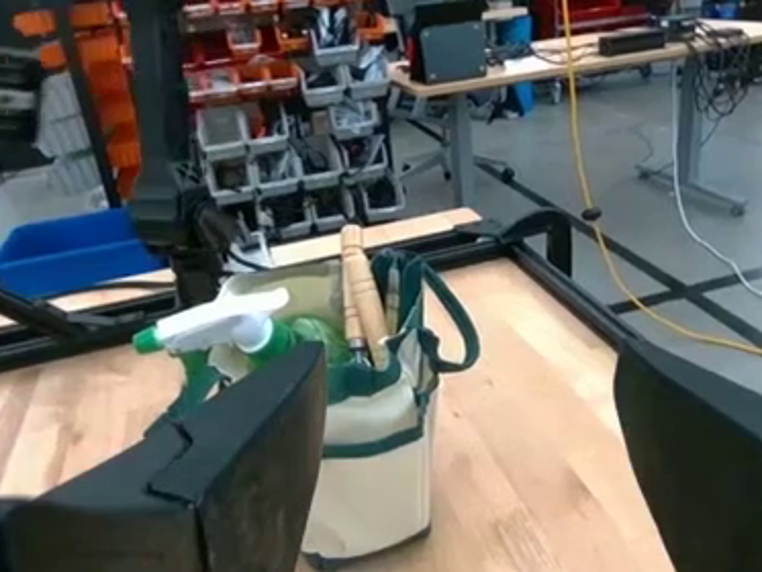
Prompt: Tell me how much farther the gripper must advance to line up with the wooden handle @ 356,276.
(A) 1.322 metres (B) 0.347 metres (C) 0.677 metres (D) 0.178 metres
Response: B

Prompt: What lateral offset do the fingertips have to make up to be aligned with the wooden handle @ 356,276?
(A) left: 0.045 metres (B) right: 0.045 metres
Response: A

